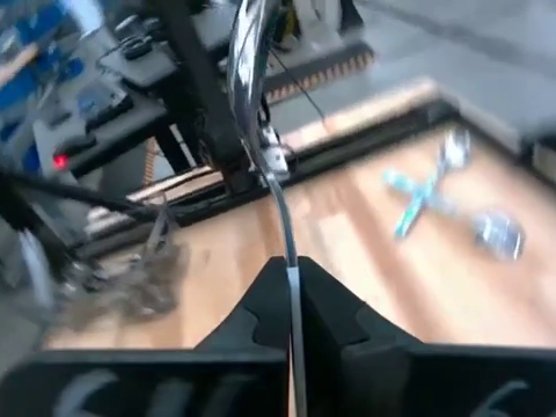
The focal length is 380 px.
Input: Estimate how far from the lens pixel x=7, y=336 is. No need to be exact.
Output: Estimated at 58 centimetres.
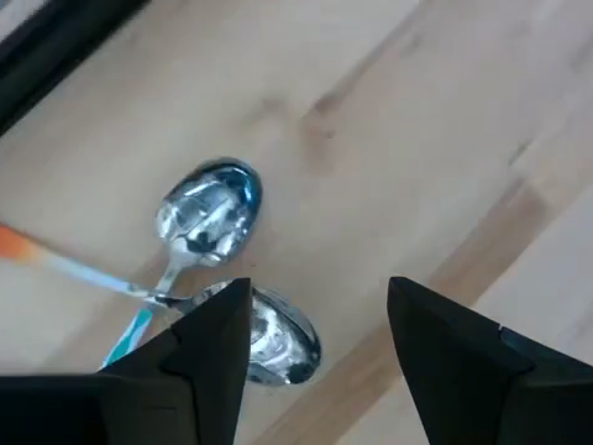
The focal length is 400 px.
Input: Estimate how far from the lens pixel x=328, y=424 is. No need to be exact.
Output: Estimated at 20 centimetres.
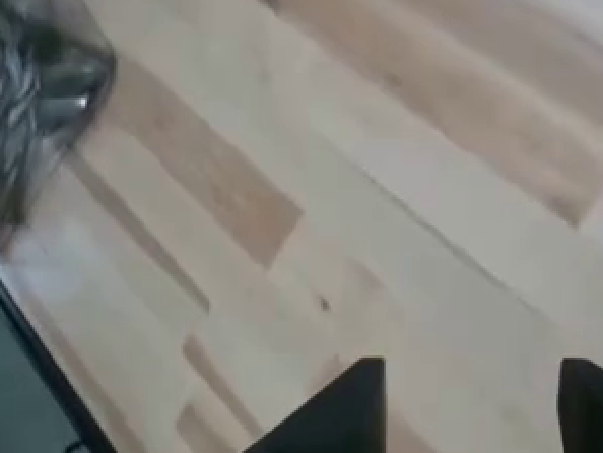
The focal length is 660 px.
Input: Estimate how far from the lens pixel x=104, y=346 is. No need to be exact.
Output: Estimated at 52 centimetres.
